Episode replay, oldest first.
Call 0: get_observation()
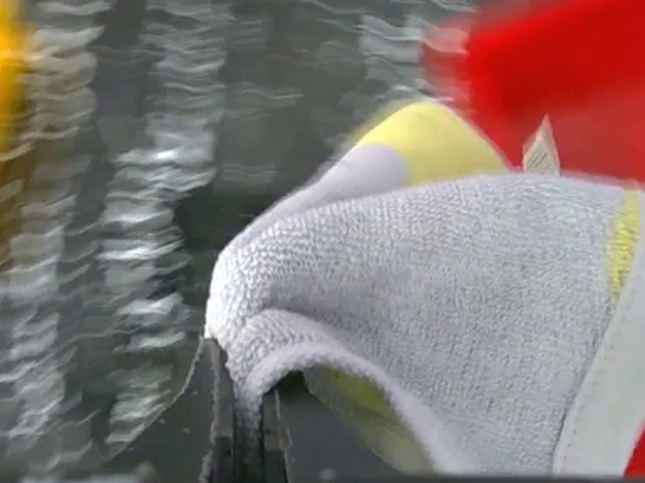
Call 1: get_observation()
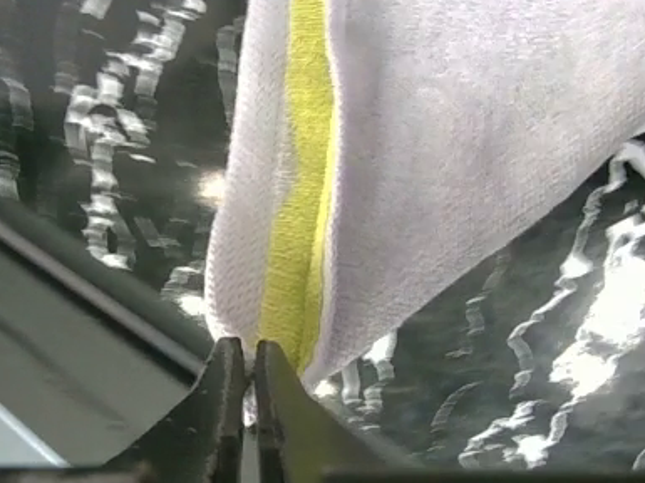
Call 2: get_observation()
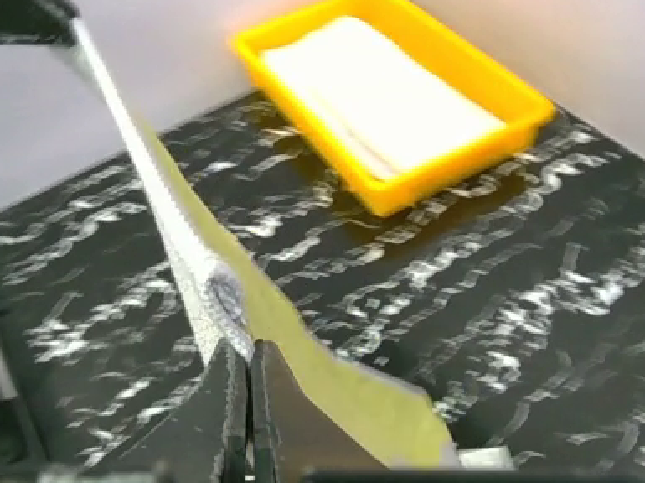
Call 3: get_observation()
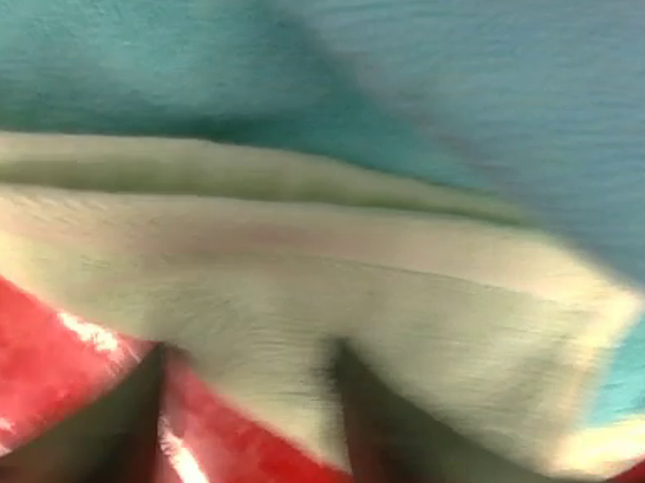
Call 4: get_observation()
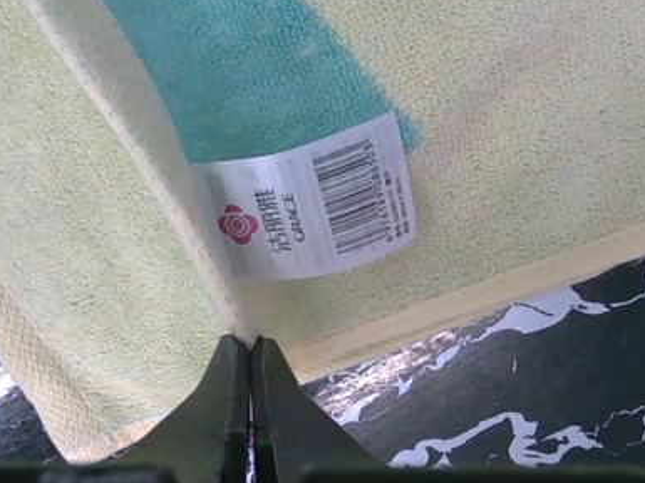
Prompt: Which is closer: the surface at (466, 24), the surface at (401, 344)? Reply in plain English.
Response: Between the surface at (401, 344) and the surface at (466, 24), the nearer to the camera turns out to be the surface at (466, 24).

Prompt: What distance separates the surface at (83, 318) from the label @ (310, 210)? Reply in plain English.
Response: Measured in 3D, the distance from the surface at (83, 318) to the label @ (310, 210) is 7 centimeters.

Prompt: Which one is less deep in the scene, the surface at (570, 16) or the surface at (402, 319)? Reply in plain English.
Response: The surface at (570, 16) and the surface at (402, 319) differ in depth, and the closer of them is the surface at (570, 16).

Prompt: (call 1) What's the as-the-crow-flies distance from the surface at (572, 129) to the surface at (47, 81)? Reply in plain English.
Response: Going straight from the surface at (572, 129) to the surface at (47, 81) covers 25 centimeters.

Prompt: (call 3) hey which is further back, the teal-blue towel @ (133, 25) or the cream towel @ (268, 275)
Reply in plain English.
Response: Looking at the teal-blue towel @ (133, 25) and the cream towel @ (268, 275), the one further back is the cream towel.

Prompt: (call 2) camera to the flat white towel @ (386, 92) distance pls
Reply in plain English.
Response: The flat white towel @ (386, 92) lies at roughly 87 centimeters from the camera.

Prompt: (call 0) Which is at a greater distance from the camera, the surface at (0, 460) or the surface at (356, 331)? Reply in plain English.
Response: Of the surface at (0, 460) and the surface at (356, 331), the one with the larger depth is the surface at (0, 460).

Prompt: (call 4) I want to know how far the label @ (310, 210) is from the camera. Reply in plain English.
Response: The label @ (310, 210) sits 15 centimeters from the camera.

